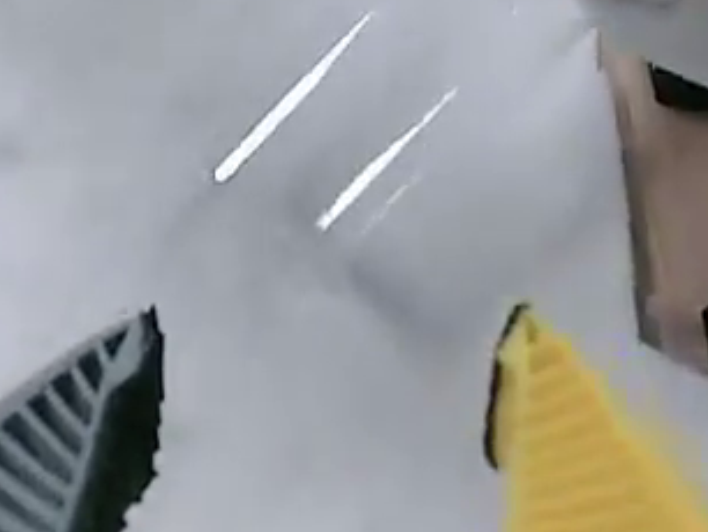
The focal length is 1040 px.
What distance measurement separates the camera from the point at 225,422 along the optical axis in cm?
23.2

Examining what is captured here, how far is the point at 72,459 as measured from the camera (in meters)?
0.10

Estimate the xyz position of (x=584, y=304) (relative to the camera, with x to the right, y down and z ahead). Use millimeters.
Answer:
(45, 7, 213)

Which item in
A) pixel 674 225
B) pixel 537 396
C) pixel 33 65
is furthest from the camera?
pixel 33 65

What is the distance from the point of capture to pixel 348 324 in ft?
0.74

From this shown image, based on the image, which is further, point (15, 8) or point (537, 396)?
point (15, 8)

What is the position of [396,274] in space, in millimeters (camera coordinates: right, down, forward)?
(9, 2, 225)

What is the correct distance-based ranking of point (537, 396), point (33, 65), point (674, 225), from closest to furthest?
point (537, 396), point (674, 225), point (33, 65)

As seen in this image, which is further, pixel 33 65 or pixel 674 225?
pixel 33 65

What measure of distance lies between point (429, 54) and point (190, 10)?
2.55 inches

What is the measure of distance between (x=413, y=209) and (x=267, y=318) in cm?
4.0

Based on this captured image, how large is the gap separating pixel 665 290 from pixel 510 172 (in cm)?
3.8

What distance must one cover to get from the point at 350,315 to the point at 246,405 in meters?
0.03

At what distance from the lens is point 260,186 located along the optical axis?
0.24 m

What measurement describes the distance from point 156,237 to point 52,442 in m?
0.15

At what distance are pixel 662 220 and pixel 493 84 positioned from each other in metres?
0.04

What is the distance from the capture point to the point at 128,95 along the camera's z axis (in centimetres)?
25.9

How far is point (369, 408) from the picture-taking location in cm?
22.1

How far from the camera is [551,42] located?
22.5 cm

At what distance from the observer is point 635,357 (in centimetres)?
21.0

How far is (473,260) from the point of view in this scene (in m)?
0.22

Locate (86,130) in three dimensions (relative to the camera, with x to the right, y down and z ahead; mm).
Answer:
(-68, -35, 261)
